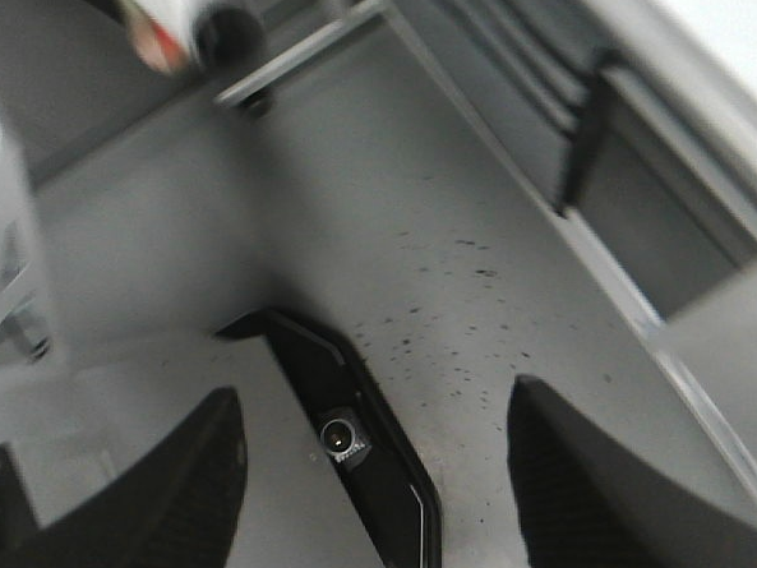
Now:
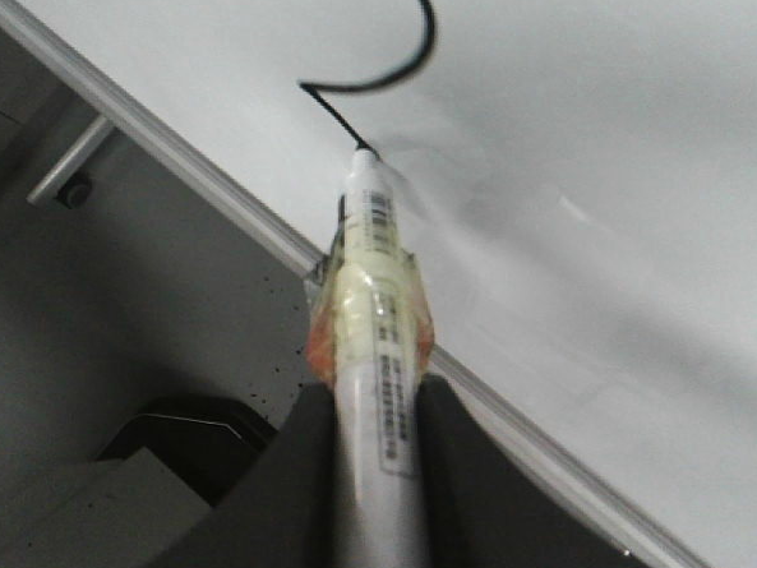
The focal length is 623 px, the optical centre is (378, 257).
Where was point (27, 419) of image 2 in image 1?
[153, 290]
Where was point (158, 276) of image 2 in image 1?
[307, 201]
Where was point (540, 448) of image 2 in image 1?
out of view
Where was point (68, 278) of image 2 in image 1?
[227, 179]
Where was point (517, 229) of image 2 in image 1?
out of view
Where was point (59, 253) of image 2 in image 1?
[227, 155]
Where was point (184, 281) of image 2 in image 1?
[328, 212]
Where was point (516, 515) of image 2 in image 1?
on the gripper
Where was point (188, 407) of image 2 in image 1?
[299, 324]
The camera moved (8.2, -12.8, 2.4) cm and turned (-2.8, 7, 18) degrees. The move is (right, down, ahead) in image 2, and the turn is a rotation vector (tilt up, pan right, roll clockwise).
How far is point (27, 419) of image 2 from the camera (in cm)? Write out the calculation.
Same point in image 1: (153, 290)
Lens distortion: small
Without the rotation = (153, 290) rotated by (2.8, -7, -18) degrees = (83, 344)
Disparity in y = 344 − 419 = -75 px
Pixels from centre = 344 − 257 = 87 px
Depth = (focal length × move down − pixels from centre × move ahead) ÷ disparity = (623 × (-12.8) − 87 × 2.4) ÷ (-75) = (-7974.4 − 208.8) ÷ (-75) = -8183.2 ÷ (-75) = 109.1 cm
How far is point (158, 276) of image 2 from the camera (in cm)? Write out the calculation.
Same point in image 1: (307, 201)
Lens distortion: small
Without the rotation = (307, 201) rotated by (2.8, -7, -18) degrees = (210, 206)
Disparity in y = 206 − 276 = -70 px
Pixels from centre = 206 − 257 = -51 px
Depth = (focal length × move down − pixels from centre × move ahead) ÷ disparity = (623 × (-12.8) − (-51) × 2.4) ÷ (-70) = (-7974.4 − (-122.4)) ÷ (-70) = -7852 ÷ (-70) = 112.2 cm
